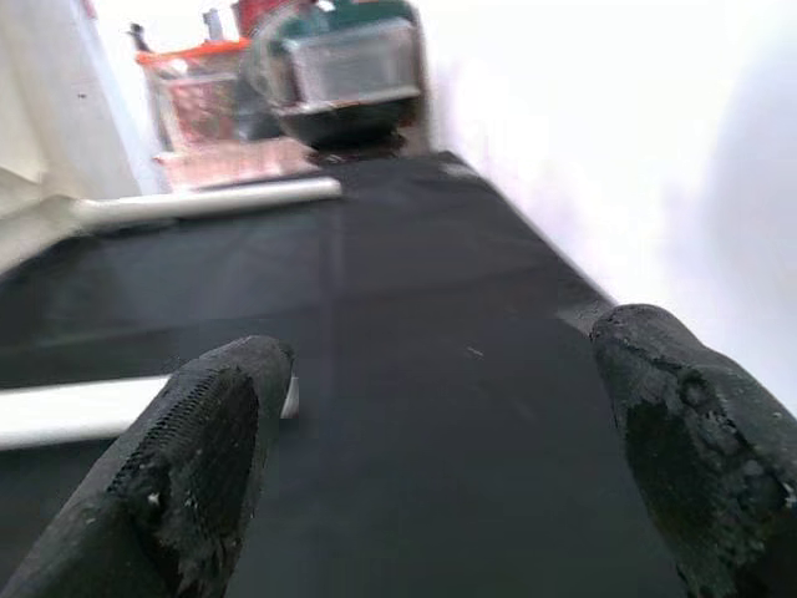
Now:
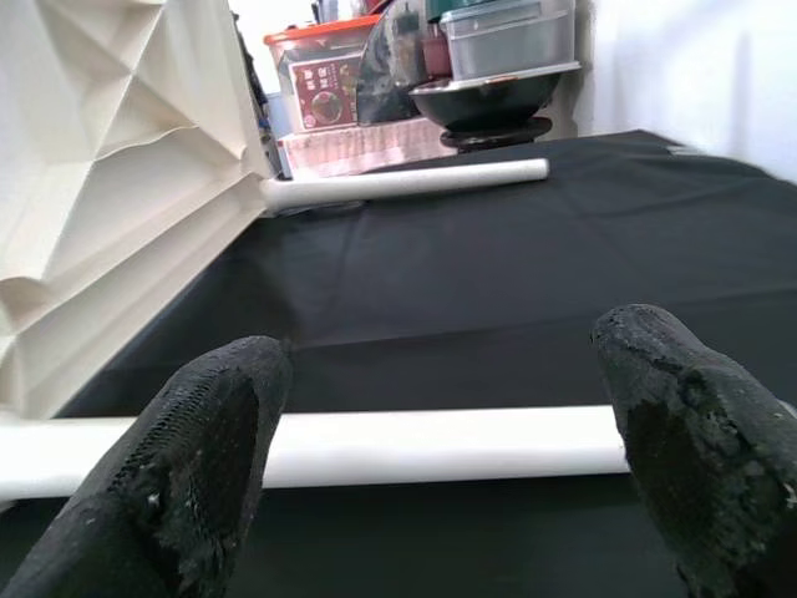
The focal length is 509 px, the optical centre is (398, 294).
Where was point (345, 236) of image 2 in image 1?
[138, 251]
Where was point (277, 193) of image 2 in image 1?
[89, 213]
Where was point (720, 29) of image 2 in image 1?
[471, 70]
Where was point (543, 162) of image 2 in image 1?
[335, 183]
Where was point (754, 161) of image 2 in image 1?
[494, 179]
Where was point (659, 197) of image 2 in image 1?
[403, 212]
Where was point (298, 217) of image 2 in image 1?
[112, 234]
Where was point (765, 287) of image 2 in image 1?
[403, 284]
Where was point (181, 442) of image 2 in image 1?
on the gripper
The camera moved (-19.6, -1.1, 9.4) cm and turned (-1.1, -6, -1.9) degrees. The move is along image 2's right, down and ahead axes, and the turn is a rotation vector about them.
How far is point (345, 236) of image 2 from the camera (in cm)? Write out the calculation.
In image 1: (138, 251)
Lens distortion: small
With the camera's turn undone = (138, 251) rotated by (1.1, 6, 1.9) degrees = (203, 236)
Shift in x = 203 - 345 = -142 px
Pixels from centre = 203 - 398 = -195 px
Depth = (focal length × move right - pixels from centre × move ahead) / shift = (509 × (-19.6) - (-195) × 9.4) / (-142) = (-9976.4 - (-1833)) / (-142) = -8143.4 / (-142) = 57.3 cm
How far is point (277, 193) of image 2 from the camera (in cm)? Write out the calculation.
In image 1: (89, 213)
Lens distortion: small
With the camera's turn undone = (89, 213) rotated by (1.1, 6, 1.9) degrees = (160, 199)
Shift in x = 160 - 277 = -117 px
Pixels from centre = 160 - 398 = -238 px
Depth = (focal length × move right - pixels from centre × move ahead) / shift = (509 × (-19.6) - (-238) × 9.4) / (-117) = (-9976.4 - (-2237.2)) / (-117) = -7739.2 / (-117) = 66.1 cm
